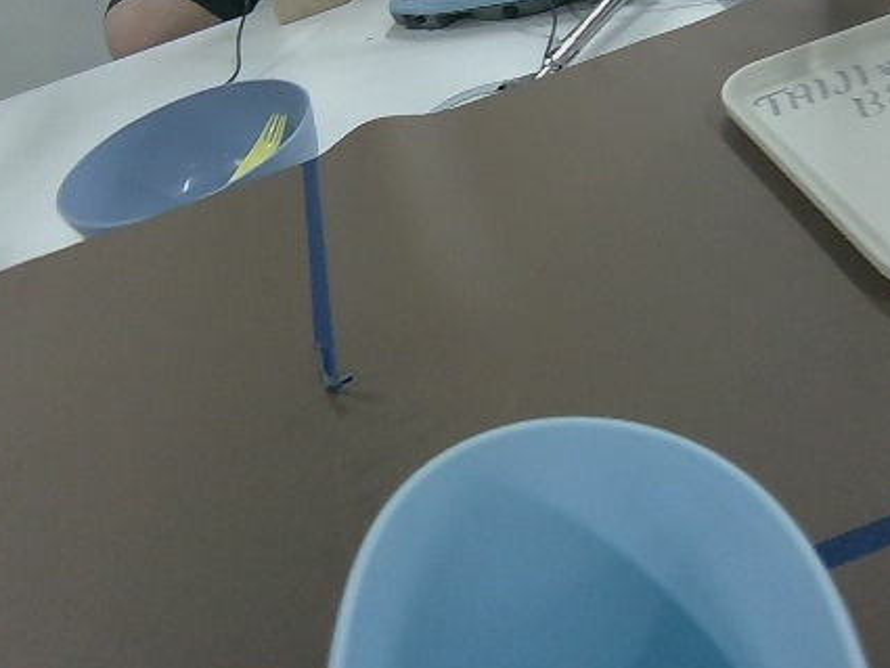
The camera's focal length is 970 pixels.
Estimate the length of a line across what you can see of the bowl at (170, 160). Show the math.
Real size: about 19.5 cm
Edge pixels: (56, 198), (308, 106)
Size in pixels = sqrt((308 - 56)^2 + (198 - 106)^2) = 268 px
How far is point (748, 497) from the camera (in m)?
0.174
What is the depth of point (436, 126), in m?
0.624
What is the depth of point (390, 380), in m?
0.438
